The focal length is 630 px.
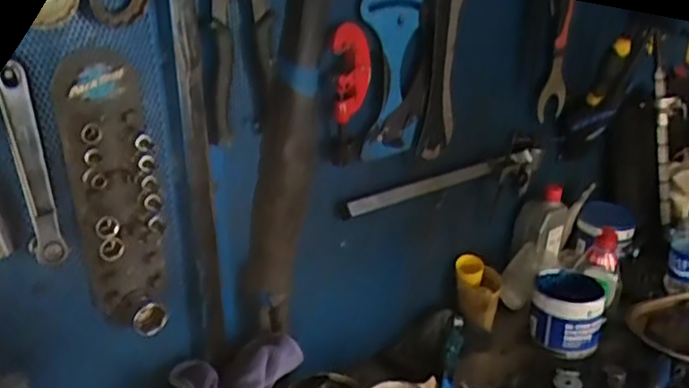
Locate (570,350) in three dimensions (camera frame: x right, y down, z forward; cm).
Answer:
(32.2, 22.4, 90.4)

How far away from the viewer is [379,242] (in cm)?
82.2

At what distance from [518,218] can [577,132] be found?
0.570 ft

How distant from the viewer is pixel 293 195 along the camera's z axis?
1.371 feet

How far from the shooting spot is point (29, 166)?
1.590 ft

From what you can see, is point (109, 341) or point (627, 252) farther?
point (627, 252)

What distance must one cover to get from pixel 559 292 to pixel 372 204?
0.347m

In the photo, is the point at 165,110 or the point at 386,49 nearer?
the point at 165,110

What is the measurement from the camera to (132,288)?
60.3cm

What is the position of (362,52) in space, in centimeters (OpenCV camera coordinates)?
(2.0, -15.3, 68.4)

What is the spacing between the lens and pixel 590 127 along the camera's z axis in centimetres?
108.6

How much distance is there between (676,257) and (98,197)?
2.981ft

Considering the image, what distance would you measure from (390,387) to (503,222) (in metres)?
0.394

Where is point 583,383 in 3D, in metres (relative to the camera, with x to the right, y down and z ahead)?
(0.326, 0.259, 0.864)

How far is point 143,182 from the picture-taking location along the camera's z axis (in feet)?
1.811

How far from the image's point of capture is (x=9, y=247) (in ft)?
1.613

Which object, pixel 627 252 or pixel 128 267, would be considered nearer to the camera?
pixel 128 267

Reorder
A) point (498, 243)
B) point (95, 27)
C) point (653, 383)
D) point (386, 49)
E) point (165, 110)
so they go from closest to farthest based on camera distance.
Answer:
point (95, 27)
point (165, 110)
point (386, 49)
point (653, 383)
point (498, 243)

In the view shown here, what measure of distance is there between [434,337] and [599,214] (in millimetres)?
460

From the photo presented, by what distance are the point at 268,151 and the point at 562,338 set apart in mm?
645

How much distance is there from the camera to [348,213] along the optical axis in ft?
2.455

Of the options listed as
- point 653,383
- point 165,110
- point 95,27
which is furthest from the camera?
point 653,383

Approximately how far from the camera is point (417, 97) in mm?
773
